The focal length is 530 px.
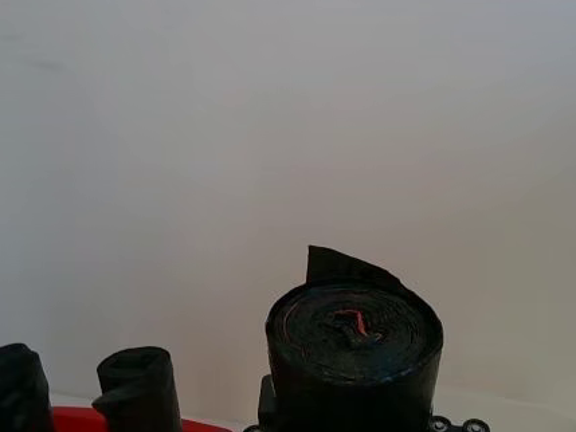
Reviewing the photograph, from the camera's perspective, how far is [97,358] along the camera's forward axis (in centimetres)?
57.0

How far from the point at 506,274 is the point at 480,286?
24 millimetres

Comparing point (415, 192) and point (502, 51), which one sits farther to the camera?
point (415, 192)

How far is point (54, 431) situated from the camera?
1.309ft

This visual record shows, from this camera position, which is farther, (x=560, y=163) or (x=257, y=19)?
(x=257, y=19)

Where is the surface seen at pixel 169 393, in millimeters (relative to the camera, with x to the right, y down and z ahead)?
(-78, 119, 358)

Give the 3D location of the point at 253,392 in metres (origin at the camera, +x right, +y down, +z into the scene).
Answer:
(-0.034, 0.176, 0.528)

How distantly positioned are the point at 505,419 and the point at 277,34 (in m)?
0.341

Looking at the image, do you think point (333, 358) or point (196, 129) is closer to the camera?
point (333, 358)

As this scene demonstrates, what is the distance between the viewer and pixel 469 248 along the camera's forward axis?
422mm

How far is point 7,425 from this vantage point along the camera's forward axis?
1.206 ft

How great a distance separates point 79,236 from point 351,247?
0.267 m

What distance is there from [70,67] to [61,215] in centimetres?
14.1

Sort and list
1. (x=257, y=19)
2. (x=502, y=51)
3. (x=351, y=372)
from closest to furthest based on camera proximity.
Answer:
1. (x=351, y=372)
2. (x=502, y=51)
3. (x=257, y=19)

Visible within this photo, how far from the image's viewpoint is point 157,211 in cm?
49.6

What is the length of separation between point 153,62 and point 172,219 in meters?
0.138

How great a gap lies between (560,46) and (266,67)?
0.220m

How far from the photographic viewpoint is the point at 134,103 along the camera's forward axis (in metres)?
0.472

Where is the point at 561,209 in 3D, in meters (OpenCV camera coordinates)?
(0.212, -0.005, 0.392)

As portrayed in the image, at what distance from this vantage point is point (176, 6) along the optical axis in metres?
0.436

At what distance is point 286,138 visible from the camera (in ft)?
1.446

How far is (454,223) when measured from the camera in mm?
420

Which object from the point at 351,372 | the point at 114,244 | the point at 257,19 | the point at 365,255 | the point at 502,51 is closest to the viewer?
the point at 351,372
